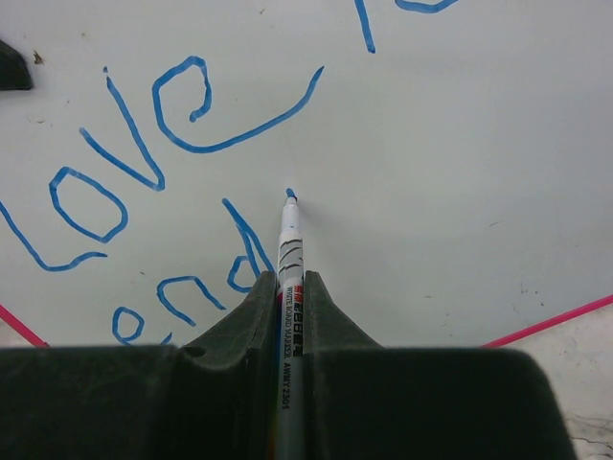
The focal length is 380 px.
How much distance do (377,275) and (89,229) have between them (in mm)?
152

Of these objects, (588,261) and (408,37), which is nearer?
(408,37)

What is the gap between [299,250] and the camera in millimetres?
148

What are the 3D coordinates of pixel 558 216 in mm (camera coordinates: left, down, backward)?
(-132, -8, -197)

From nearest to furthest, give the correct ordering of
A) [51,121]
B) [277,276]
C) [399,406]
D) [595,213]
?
1. [399,406]
2. [277,276]
3. [51,121]
4. [595,213]

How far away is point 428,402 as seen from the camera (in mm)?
32

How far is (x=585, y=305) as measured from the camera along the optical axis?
22.4 centimetres

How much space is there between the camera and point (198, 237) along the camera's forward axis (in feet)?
0.632

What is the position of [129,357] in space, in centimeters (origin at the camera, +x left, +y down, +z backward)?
(1.6, 1.2, -3.4)

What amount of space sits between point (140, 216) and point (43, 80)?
69 millimetres

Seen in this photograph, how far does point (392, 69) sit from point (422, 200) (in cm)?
6.5

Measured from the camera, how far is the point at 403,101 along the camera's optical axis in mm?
168

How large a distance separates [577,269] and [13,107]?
0.295 meters

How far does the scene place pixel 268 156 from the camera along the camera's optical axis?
0.175 meters

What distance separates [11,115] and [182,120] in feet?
0.240

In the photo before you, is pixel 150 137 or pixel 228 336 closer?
pixel 228 336

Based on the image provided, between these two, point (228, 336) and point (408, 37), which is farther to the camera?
point (408, 37)

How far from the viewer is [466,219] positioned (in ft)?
0.641

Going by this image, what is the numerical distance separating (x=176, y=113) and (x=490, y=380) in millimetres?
165

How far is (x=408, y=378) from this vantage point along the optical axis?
0.034 meters

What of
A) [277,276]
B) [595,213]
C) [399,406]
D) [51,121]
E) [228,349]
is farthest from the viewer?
[595,213]

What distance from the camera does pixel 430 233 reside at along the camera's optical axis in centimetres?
19.8

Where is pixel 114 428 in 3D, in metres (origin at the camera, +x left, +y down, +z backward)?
(0.016, 0.016, -0.030)
